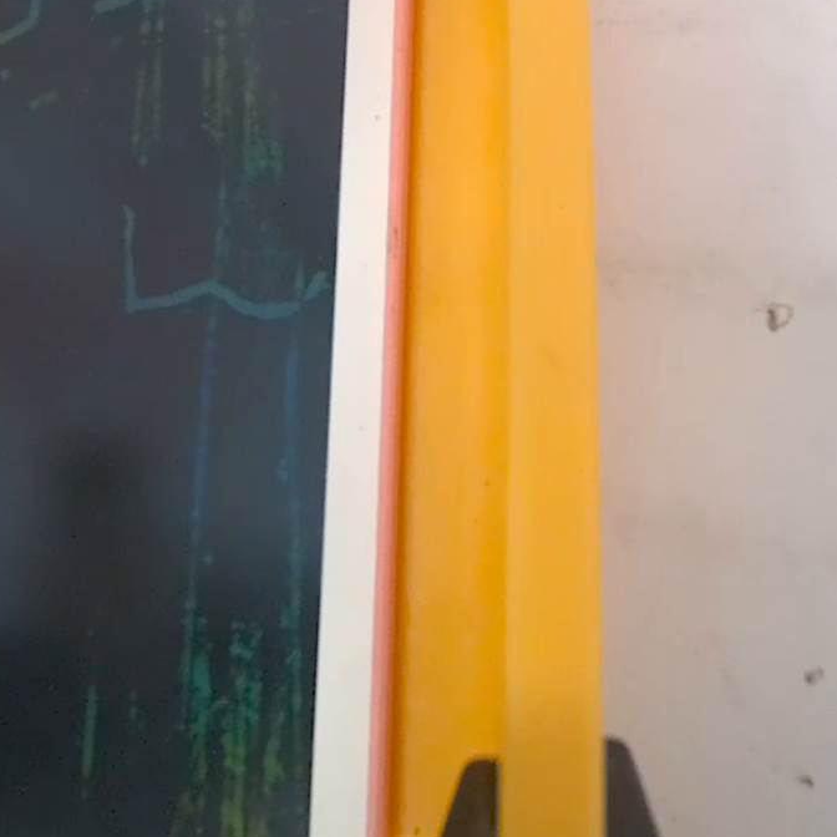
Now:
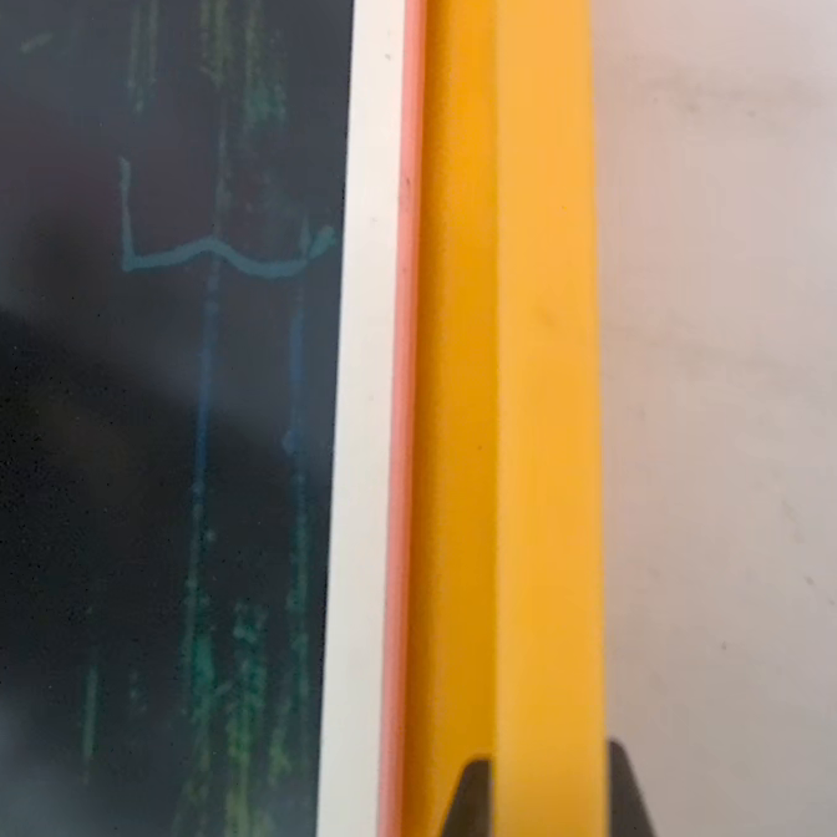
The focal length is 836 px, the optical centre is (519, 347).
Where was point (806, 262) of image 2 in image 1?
[727, 428]
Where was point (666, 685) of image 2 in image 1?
out of view
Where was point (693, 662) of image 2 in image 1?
hidden
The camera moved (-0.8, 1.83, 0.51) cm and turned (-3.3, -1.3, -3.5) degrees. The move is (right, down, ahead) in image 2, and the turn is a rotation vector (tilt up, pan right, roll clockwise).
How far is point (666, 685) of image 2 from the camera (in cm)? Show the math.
In image 1: out of view, so can't triangulate
Depth ≈ 12.1 cm
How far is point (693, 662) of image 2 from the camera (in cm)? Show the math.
In image 1: hidden, so can't triangulate
Depth ≈ 12.1 cm
